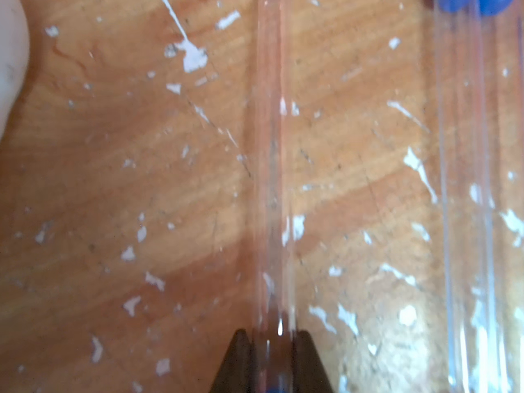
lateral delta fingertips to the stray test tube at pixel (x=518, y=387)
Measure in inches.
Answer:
I'd say 3.4 in to the right.
